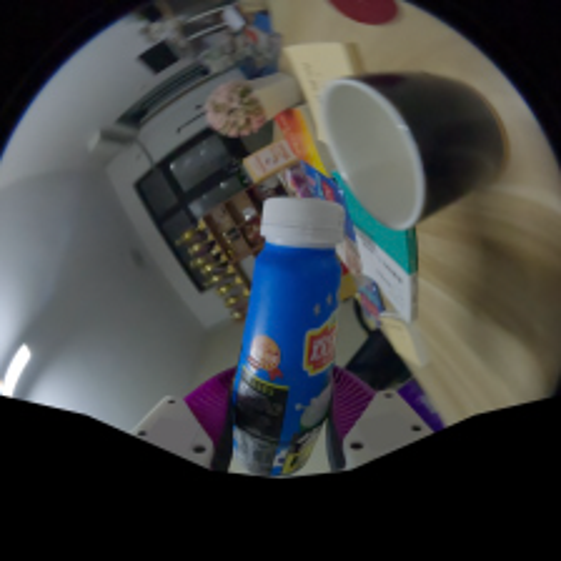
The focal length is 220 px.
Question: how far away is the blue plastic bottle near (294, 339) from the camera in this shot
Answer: 9.0 cm.

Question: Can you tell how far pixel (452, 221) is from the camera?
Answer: It's about 16.6 cm away.

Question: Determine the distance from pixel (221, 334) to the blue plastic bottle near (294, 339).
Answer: 372.7 cm or so.

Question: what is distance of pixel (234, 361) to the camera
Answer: Approximately 277.4 cm.

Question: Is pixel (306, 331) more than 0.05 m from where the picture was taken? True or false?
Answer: True.

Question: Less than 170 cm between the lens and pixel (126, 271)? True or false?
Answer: False.

